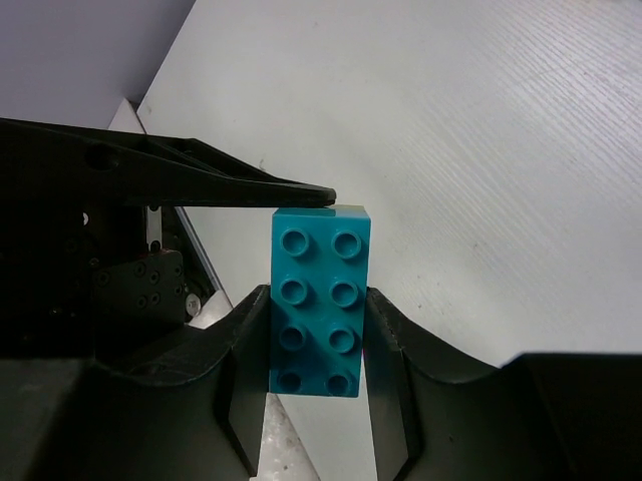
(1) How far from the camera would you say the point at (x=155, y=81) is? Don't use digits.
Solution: sixty centimetres
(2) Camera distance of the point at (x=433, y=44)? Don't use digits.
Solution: thirty-three centimetres
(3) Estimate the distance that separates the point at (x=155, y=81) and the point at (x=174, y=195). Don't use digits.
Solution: fifty-five centimetres
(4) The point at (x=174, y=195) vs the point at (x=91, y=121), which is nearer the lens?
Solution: the point at (x=174, y=195)
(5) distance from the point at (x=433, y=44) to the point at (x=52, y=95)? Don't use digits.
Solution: fifty-six centimetres
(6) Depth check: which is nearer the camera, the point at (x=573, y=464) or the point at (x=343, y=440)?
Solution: the point at (x=573, y=464)
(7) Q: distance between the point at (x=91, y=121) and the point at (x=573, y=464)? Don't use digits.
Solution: seventy-six centimetres
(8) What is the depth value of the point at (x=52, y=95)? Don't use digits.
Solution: fifty-eight centimetres
